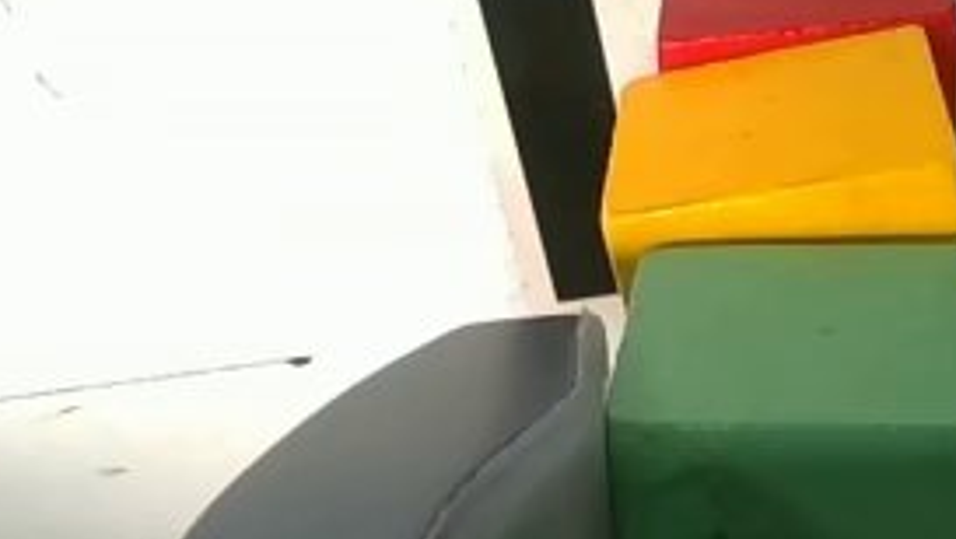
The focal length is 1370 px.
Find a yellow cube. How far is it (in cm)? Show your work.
Position in the image: (800, 141)
Edges: (606, 186), (951, 129)
Size in pixels = sqrt((951 - 606)^2 + (186 - 129)^2) = 350 px
Actual size: about 3.9 cm
Distance = focal length * actual size / size in pixels = 1370 * 3.9 / 350 = 15.3 cm
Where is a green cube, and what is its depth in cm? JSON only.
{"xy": [901, 453], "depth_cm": 11.0}
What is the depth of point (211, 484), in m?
0.285
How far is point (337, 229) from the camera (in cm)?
24.7
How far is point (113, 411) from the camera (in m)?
0.275
